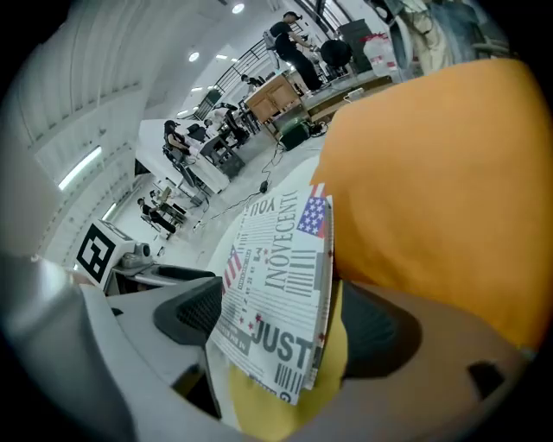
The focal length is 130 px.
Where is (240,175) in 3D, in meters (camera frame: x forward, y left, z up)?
(1.952, 0.589, 0.629)

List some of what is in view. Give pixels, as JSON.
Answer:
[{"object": "book", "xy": [277, 302]}]

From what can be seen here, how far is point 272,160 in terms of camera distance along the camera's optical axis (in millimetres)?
1407

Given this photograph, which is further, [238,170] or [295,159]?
[238,170]

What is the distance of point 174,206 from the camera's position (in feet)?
9.730

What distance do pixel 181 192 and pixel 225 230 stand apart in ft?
9.554

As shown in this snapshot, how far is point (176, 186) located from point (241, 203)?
256.4 cm

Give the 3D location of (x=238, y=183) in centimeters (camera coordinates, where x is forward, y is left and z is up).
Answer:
(173.6, 55.7, 44.9)

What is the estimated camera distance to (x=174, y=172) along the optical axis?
2924mm

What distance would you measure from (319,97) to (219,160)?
6.688ft

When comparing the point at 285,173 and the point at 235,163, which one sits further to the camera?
the point at 235,163

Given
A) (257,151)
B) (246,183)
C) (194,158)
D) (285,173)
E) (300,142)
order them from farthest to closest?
(257,151) > (194,158) > (246,183) > (300,142) > (285,173)

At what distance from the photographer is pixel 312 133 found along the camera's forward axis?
1.171 metres

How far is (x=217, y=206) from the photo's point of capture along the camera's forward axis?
1.696 metres

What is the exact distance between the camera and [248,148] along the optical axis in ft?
7.040

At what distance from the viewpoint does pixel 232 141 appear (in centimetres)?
256.7

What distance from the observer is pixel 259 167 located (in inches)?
60.11

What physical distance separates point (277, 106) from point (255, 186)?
1076mm
